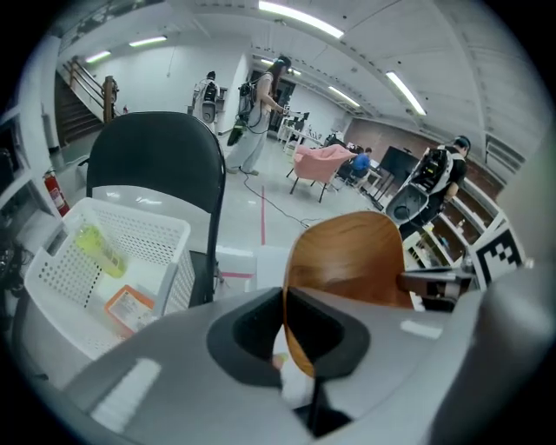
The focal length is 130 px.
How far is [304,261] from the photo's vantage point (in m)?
0.153

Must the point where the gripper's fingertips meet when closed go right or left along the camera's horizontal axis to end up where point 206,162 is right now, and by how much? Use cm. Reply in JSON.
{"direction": "left", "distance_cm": 16.2}

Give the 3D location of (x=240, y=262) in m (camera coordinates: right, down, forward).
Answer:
(-0.286, 0.281, 0.846)

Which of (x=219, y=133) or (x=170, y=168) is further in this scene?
(x=219, y=133)

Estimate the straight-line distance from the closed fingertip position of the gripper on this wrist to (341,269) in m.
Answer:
0.099

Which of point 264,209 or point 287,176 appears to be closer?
point 264,209

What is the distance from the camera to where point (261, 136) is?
4.830 feet

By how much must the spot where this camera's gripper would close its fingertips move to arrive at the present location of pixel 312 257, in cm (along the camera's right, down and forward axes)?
(2.9, -0.9, 4.7)

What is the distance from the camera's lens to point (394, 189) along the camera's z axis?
112.39 inches

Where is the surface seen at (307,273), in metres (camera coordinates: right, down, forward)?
(0.031, 0.065, 0.157)

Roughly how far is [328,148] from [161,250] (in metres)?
2.330

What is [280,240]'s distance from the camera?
112.4cm

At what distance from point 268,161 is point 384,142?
160.32 inches

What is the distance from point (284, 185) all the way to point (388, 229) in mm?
1855

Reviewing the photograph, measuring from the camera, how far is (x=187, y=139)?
0.210 meters

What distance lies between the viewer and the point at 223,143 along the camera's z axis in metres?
2.575

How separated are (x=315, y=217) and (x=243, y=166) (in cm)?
121.6

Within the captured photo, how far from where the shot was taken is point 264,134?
4.869 feet

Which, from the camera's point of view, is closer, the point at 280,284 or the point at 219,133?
the point at 280,284

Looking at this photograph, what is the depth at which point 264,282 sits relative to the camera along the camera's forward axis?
378mm

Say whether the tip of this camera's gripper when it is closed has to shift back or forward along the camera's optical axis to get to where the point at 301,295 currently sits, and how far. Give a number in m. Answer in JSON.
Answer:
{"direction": "back", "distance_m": 0.026}

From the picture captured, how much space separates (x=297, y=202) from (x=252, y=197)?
0.602 m

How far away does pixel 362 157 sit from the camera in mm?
3167

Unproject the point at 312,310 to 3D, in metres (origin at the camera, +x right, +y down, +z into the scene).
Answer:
(0.019, 0.056, 0.071)

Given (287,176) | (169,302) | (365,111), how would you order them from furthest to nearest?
1. (365,111)
2. (287,176)
3. (169,302)

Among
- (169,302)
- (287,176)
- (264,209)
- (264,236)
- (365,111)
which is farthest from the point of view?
(365,111)

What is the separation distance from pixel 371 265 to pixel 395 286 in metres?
0.066
